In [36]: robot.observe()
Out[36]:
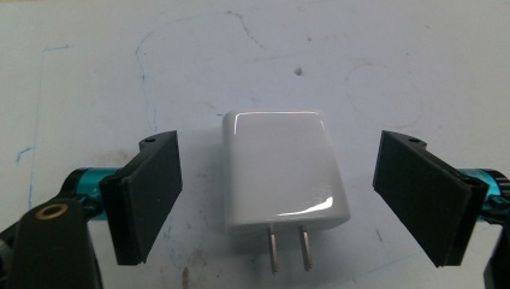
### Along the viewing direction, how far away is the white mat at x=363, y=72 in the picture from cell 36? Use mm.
169

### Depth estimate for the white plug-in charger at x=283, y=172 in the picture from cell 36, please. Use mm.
101

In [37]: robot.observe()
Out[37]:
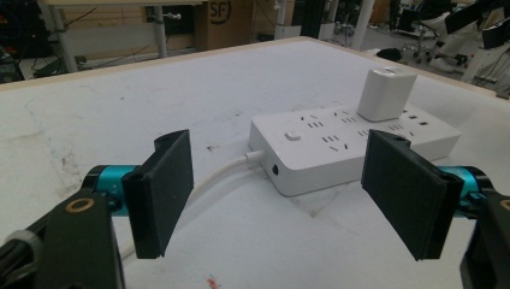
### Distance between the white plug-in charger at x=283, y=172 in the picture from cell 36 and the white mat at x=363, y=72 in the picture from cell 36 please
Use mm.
106

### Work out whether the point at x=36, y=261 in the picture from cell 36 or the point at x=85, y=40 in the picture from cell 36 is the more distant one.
point at x=85, y=40 in the picture from cell 36

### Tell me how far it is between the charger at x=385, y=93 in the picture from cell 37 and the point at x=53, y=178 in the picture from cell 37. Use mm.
307

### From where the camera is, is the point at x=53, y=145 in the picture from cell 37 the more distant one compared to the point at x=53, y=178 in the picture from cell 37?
Yes

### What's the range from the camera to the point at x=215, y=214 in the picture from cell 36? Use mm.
116

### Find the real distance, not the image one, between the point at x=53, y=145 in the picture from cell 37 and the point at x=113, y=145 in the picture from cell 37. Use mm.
53

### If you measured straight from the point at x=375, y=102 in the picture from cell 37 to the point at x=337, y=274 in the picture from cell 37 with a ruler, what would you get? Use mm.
176

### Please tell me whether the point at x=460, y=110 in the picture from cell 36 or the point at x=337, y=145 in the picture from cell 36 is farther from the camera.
point at x=460, y=110 in the picture from cell 36

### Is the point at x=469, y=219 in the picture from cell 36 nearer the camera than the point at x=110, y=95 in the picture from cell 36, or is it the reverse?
point at x=469, y=219 in the picture from cell 36

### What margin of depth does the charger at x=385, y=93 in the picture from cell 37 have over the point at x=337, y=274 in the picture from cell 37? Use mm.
93

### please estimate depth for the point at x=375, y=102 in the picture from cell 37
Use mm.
267

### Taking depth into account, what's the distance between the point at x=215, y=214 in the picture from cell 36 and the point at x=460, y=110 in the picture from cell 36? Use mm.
160

